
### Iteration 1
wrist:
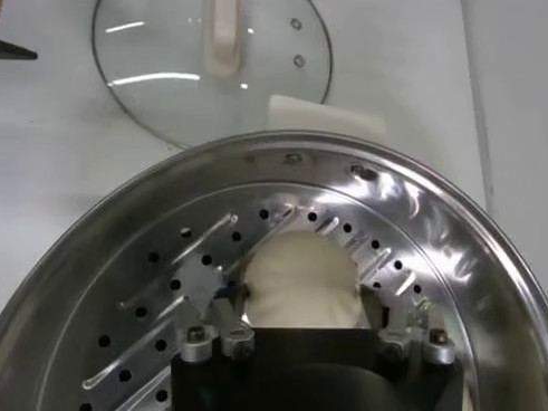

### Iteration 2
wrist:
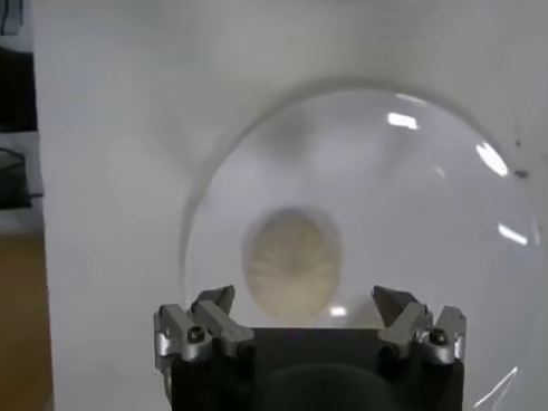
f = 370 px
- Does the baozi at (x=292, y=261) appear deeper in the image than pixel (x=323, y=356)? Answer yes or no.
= Yes.
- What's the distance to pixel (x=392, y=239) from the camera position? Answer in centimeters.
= 32.4
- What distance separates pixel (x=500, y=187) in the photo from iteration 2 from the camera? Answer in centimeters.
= 31.8
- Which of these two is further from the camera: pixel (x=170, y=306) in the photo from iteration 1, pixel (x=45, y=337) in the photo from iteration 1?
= pixel (x=170, y=306) in the photo from iteration 1
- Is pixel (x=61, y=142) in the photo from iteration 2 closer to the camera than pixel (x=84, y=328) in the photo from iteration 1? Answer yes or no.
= No.
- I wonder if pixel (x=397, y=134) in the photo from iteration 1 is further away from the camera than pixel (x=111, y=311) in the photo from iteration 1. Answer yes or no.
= Yes.
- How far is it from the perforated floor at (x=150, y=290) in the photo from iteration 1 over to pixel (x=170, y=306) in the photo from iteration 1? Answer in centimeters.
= 1.6
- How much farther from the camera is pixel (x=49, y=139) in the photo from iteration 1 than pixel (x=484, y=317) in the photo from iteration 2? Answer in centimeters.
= 5.6
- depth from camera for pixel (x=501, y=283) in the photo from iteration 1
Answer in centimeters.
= 20.4
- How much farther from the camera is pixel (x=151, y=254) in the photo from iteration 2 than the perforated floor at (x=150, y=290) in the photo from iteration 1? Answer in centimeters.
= 8.5
